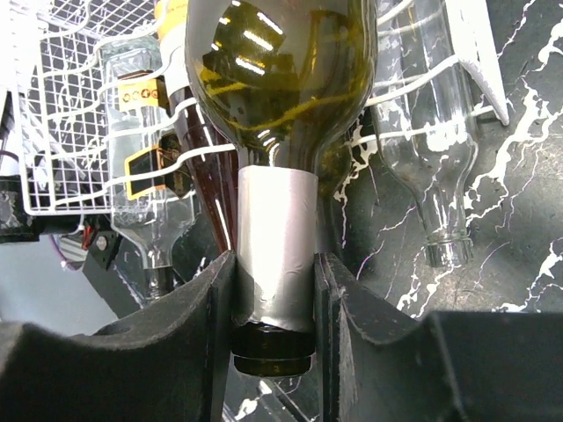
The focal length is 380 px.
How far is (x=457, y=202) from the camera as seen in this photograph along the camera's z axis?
269 mm

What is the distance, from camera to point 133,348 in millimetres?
50

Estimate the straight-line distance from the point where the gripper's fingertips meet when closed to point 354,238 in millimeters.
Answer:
185

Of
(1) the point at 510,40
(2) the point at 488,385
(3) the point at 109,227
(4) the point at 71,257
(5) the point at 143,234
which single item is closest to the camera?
(2) the point at 488,385

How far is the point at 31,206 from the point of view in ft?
1.543

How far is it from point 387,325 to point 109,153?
376 millimetres

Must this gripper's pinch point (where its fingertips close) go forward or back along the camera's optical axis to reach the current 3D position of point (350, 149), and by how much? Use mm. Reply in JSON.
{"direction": "forward", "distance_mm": 139}

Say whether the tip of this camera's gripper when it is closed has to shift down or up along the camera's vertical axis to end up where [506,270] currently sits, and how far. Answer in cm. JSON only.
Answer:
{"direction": "down", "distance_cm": 2.2}

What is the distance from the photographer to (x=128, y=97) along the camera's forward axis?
1.249 feet

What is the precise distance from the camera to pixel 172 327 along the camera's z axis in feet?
0.238

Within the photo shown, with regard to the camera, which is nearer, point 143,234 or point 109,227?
point 143,234

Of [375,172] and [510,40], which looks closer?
[510,40]

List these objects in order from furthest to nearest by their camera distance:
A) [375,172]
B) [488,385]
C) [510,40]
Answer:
[375,172] > [510,40] > [488,385]

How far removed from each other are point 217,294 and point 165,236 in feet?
0.967

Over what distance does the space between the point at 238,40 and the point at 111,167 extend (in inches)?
11.79

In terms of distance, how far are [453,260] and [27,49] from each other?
2.424 ft

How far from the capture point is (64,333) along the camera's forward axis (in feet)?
2.039

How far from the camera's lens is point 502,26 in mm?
256

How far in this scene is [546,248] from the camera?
242mm

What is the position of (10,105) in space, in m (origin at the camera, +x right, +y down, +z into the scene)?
(-0.504, -0.198, 0.729)

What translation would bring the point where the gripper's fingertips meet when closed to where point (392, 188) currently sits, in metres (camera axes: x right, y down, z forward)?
(0.091, -0.037, 0.154)

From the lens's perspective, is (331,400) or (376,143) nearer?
(331,400)

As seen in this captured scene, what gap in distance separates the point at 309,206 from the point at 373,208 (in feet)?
0.612

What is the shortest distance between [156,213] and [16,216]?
0.214 meters

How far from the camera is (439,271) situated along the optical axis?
11.11 inches

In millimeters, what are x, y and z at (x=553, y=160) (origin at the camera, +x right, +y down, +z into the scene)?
(178, -33, 239)

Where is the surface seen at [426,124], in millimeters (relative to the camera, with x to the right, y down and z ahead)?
(104, -62, 268)
